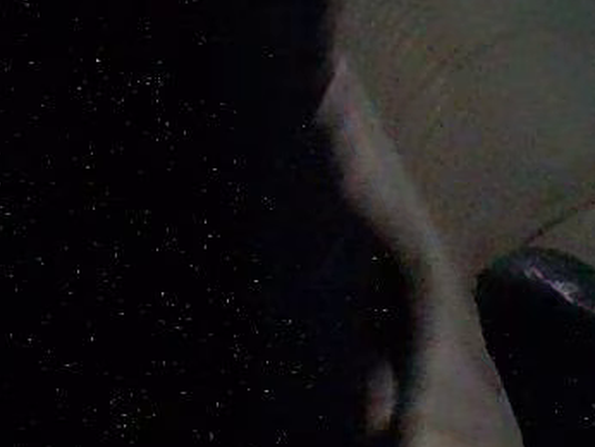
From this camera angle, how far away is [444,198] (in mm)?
517

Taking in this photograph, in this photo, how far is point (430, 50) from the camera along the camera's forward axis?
0.55m

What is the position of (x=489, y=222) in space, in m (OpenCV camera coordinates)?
(0.123, 0.000, 0.473)

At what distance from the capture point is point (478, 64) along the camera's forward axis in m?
0.51

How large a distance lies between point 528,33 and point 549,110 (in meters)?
0.07

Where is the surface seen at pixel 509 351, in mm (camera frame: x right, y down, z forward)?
(27, 17, 94)

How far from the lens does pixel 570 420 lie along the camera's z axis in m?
0.08

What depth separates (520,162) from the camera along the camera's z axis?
1.525 feet

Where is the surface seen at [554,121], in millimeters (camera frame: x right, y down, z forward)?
(161, -65, 466)

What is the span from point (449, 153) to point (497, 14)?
0.361 ft

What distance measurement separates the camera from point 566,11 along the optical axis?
51.4cm

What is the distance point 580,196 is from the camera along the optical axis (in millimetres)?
436

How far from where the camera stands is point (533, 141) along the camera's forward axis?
0.47 metres

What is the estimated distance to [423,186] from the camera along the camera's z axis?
0.54 m
